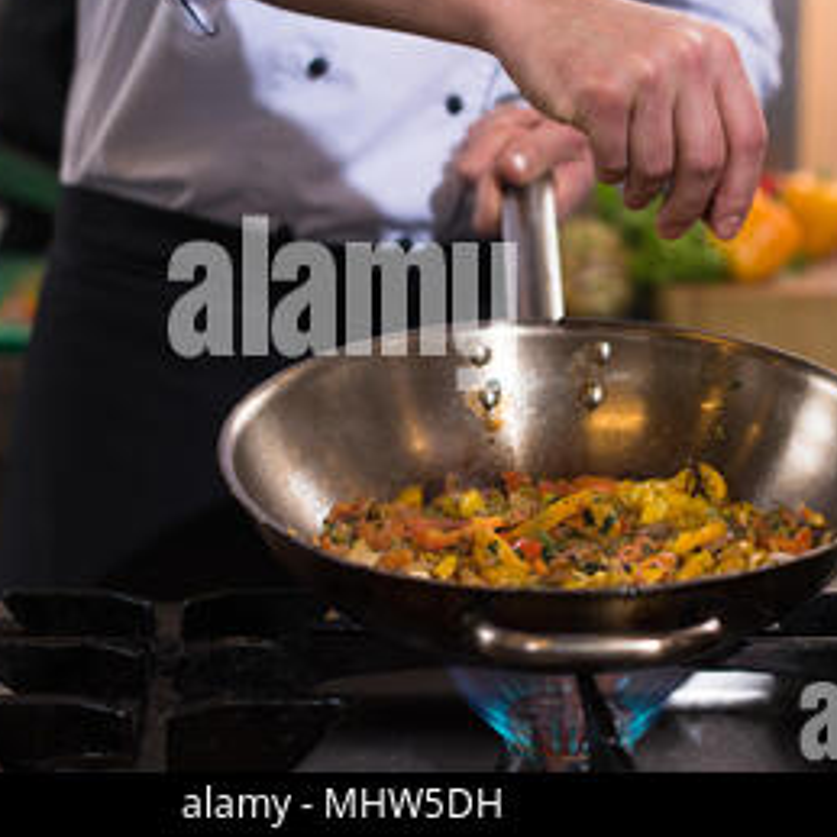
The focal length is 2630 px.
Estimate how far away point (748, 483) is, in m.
1.259
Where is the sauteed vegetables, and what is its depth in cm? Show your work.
Position in the image: (570, 531)
Edge pixels: (318, 538), (828, 531)
Size in pixels = √((828 - 318)² + (538 - 531)²) = 510 px
Physical size ≈ 23.7 cm
Distance = focal length × physical size / size in pixels = 2630 × 23.7 / 510 = 122.2 cm
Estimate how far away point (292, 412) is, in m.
1.253
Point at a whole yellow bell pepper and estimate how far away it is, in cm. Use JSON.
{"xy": [822, 211], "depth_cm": 238.7}
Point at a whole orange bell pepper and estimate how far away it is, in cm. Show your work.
Position in the image: (764, 240)
Edge pixels: (738, 279), (786, 211)
Size in pixels = √((786 - 738)² + (279 - 211)²) = 83 px
Physical size ≈ 7.3 cm
Distance = focal length × physical size / size in pixels = 2630 × 7.3 / 83 = 231.3 cm
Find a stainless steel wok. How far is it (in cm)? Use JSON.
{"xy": [563, 437], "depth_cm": 128.9}
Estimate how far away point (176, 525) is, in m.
1.505
